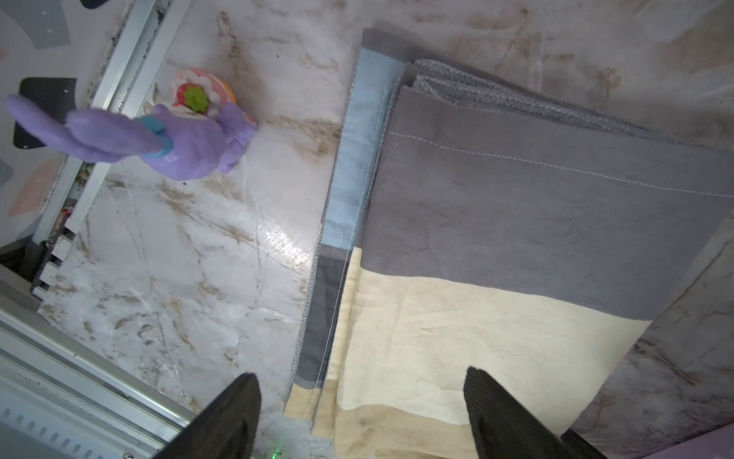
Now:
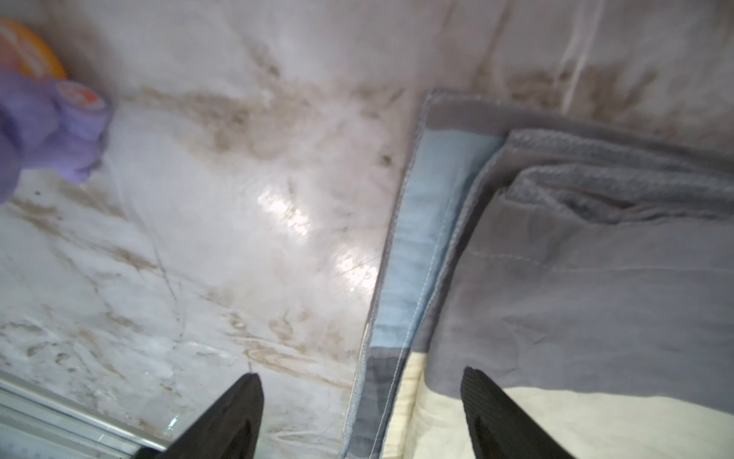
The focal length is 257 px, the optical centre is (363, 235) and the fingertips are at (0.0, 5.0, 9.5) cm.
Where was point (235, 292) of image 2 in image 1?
[307, 259]
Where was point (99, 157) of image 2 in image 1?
[239, 159]
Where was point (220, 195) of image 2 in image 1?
[313, 184]
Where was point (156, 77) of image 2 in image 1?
[290, 110]
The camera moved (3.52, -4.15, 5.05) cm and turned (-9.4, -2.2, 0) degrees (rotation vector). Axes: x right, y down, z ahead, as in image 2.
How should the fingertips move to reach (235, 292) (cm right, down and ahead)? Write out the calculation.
In image 1: (307, 259)
Lens distortion: small
Corrected for the turn = (307, 259) rotated by (9.4, 2.2, 0) degrees = (317, 217)
Shift in x = 317 - 235 = 82 px
Pixels from centre = 317 - 363 = -46 px
Depth = (focal length × move right - pixels from centre × move ahead) / shift = (257 × 3.52 - (-46) × 5.05) / 82 = (904.64 - (-232.3)) / 82 = 1136.94 / 82 = 13.9 cm
Right of the camera ≈ -6.9 cm
Down from the camera ≈ 2.9 cm
From the fingertips = (right, down, depth) - fingertips = (-6.9, 2.9, 13.9) - (0.0, 5.0, 9.5) = (-6.9, -2.1, 4.4) cm
If I closed now, would that point be between the fingertips? no
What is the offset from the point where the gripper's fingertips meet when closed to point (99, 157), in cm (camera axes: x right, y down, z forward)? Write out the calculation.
In image 1: (239, 159)
Lens distortion: small
Corrected for the turn = (239, 159) rotated by (9.4, 2.2, 0) degrees = (243, 112)
Shift in x = 243 - 99 = 144 px
Pixels from centre = 243 - 363 = -120 px
Depth = (focal length × move right - pixels from centre × move ahead) / shift = (257 × 3.52 - (-120) × 5.05) / 144 = (904.64 - (-606)) / 144 = 1510.64 / 144 = 10.5 cm
Right of the camera ≈ -10.8 cm
Down from the camera ≈ -3.0 cm
From the fingertips = (right, down, depth) - fingertips = (-10.8, -3.0, 10.5) - (0.0, 5.0, 9.5) = (-10.8, -8.0, 1.0) cm
If I closed now, would that point be between the fingertips? no
